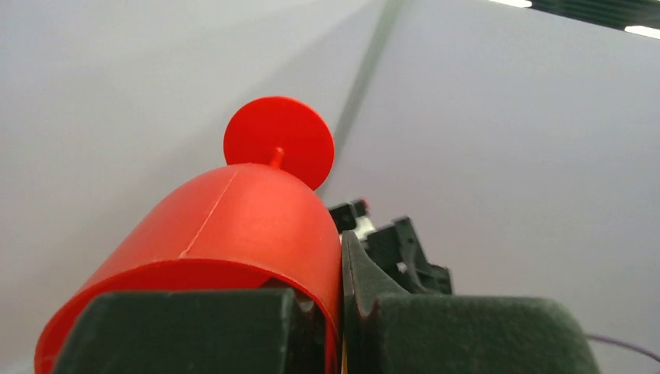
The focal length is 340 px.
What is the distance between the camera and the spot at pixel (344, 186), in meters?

~1.010 m

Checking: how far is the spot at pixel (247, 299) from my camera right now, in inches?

~1.3 in

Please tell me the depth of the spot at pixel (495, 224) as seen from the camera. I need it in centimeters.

~81.2 cm

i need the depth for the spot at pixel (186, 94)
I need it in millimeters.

~581 mm

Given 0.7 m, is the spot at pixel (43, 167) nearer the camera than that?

yes

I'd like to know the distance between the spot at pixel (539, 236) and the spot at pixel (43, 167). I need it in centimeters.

~93.9 cm

